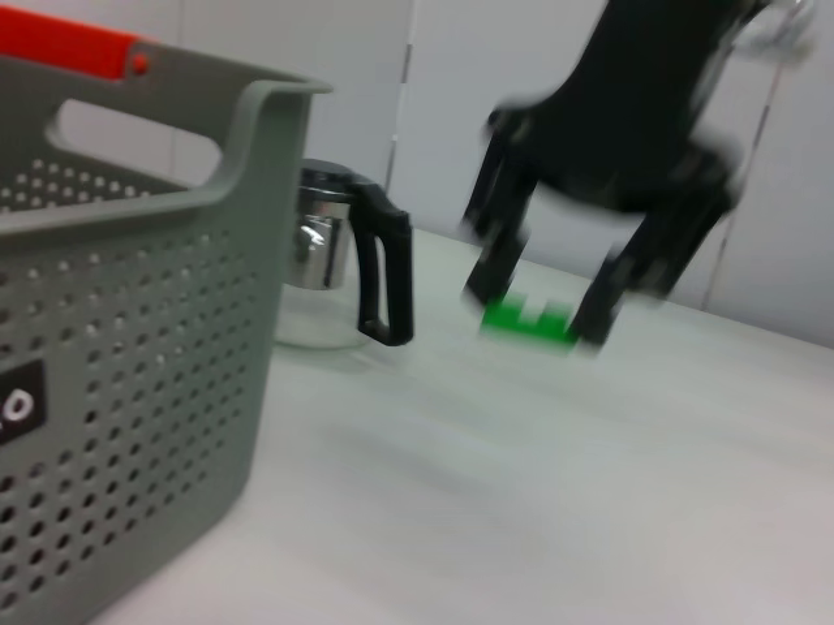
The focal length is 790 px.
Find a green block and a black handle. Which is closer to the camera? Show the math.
Green block: pixel (502, 315), depth ≈ 35.6 cm
Black handle: pixel (374, 218), depth ≈ 51.3 cm
Comparison: 35.6 < 51.3
Closer: green block
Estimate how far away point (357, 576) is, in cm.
34.0
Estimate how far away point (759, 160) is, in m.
0.82
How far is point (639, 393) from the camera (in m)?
0.60
